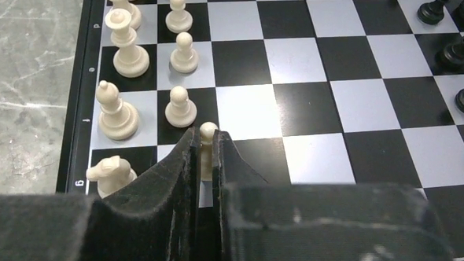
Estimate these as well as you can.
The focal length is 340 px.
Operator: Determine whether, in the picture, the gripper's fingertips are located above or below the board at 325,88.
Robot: below
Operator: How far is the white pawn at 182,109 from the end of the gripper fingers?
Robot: 1.0 inches
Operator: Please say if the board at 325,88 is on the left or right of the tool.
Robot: right
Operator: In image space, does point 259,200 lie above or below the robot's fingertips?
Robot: below
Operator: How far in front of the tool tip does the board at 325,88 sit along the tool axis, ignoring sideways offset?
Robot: 1.7 inches
